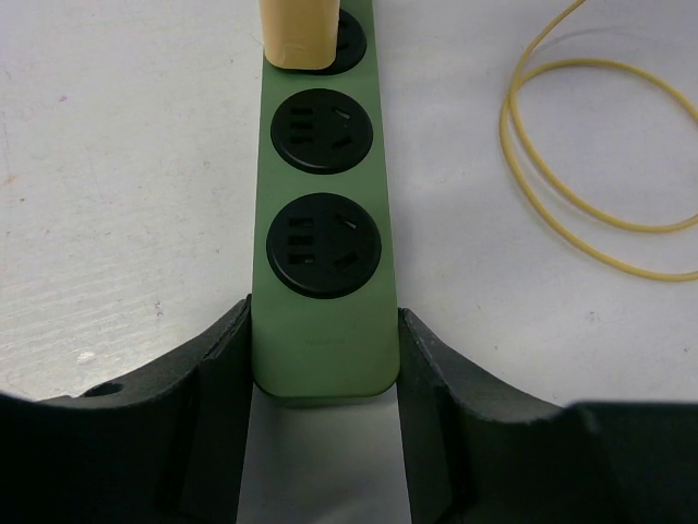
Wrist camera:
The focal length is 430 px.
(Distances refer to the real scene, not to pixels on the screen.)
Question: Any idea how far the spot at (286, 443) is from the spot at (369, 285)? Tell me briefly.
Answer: Just about 6.1 cm.

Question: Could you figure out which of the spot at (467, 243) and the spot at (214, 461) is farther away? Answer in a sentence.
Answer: The spot at (467, 243) is more distant.

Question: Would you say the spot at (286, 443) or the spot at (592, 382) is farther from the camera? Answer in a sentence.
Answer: That's the spot at (592, 382).

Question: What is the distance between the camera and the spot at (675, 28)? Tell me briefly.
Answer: Somewhere near 25.7 cm.

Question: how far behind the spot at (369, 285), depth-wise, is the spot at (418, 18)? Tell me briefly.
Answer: Approximately 9.4 cm.

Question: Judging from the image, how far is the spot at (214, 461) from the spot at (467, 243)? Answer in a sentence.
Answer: I get 13.1 cm.

